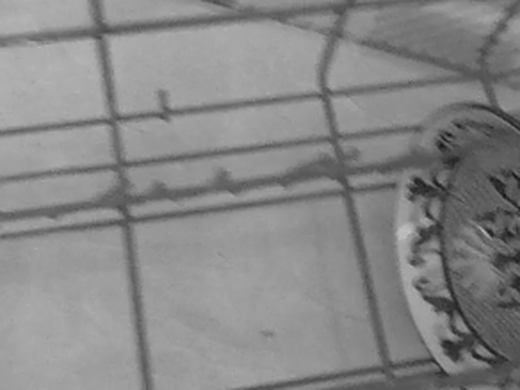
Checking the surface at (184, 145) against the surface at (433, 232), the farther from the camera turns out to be the surface at (184, 145).
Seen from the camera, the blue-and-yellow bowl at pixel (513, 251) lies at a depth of 325 mm.
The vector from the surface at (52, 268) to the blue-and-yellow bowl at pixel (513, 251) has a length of 226 mm.
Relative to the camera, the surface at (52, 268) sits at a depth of 356 mm.
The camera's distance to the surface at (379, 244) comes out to 381 mm.
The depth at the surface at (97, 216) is 369 mm.
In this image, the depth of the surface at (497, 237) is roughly 330 mm.
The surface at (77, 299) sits 351 mm from the camera.
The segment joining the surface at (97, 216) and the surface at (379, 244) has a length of 153 mm.
